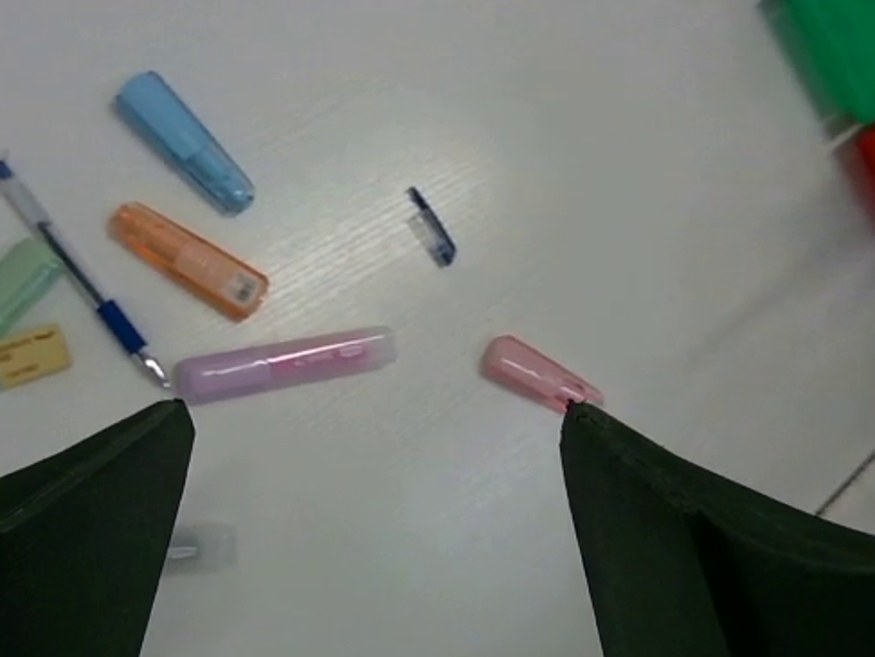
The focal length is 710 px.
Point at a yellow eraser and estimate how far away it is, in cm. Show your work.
Position in the image: (24, 357)
Endpoints: (21, 333), (35, 376)
Size in the image = √((35 − 21)² + (376 − 333)²) = 45 px
True size ≈ 2.1 cm
Depth = focal length × true size ÷ size in the image = 710 × 2.1 ÷ 45 = 33.1 cm
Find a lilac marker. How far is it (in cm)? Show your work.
Position in the image: (305, 360)
Endpoints: (175, 384), (393, 347)
Size in the image = √((393 − 175)² + (384 − 347)²) = 221 px
True size ≈ 11.9 cm
Depth = focal length × true size ÷ size in the image = 710 × 11.9 ÷ 221 = 38.2 cm
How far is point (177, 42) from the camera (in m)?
0.38
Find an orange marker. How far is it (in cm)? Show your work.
Position in the image: (211, 274)
Endpoints: (116, 214), (258, 303)
Size in the image = √((258 − 116)² + (303 − 214)²) = 168 px
True size ≈ 8.3 cm
Depth = focal length × true size ÷ size in the image = 710 × 8.3 ÷ 168 = 35.1 cm
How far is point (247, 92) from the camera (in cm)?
38.8
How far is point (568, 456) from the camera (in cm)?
14.5
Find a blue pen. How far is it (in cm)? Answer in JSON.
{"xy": [8, 184], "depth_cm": 34.2}
